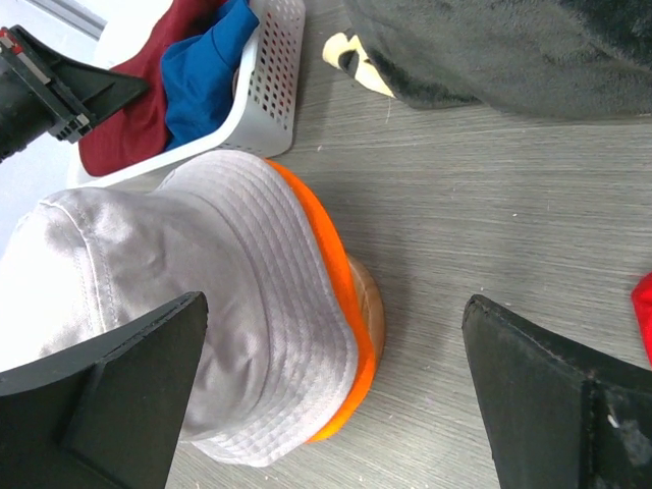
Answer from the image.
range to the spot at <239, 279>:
9 in.
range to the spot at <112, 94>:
18 in.
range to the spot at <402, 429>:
13 in.
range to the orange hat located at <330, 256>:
11 in.
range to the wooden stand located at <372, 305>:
14 in.
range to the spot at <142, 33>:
25 in.
